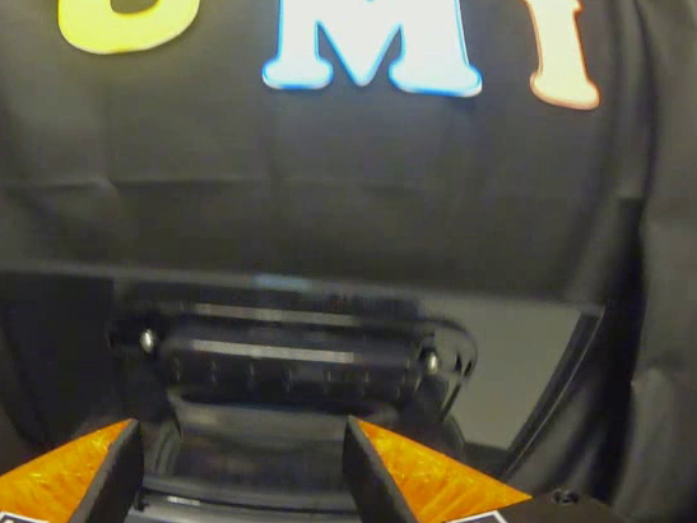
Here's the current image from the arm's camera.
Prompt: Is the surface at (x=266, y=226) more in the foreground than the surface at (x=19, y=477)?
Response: no

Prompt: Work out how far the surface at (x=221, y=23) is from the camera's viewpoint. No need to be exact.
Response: The surface at (x=221, y=23) lies at roughly 58 cm from the camera.

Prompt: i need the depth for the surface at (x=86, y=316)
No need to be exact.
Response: Along the camera's viewing axis, the surface at (x=86, y=316) is 69 cm out.

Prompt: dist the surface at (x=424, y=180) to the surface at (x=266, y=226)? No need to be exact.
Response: Straight-line distance, the surface at (x=424, y=180) to the surface at (x=266, y=226): 29 cm.

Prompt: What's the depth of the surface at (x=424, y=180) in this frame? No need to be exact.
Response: Along the camera's viewing axis, the surface at (x=424, y=180) is 69 cm out.

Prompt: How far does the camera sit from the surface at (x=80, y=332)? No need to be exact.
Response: The depth of the surface at (x=80, y=332) is 70 cm.

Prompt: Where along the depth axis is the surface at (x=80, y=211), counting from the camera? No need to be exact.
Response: The depth at the surface at (x=80, y=211) is 64 cm.

